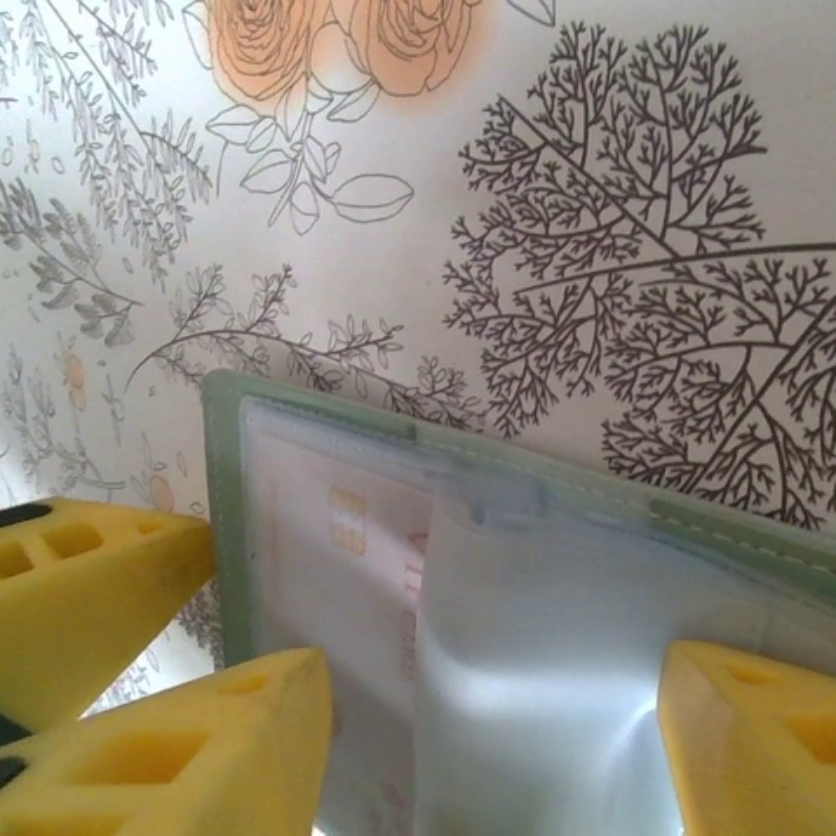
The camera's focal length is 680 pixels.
| the holder located at (234, 523) lateral displacement from the gripper axis | left 2.3 inches |
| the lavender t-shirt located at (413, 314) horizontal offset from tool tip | not visible |
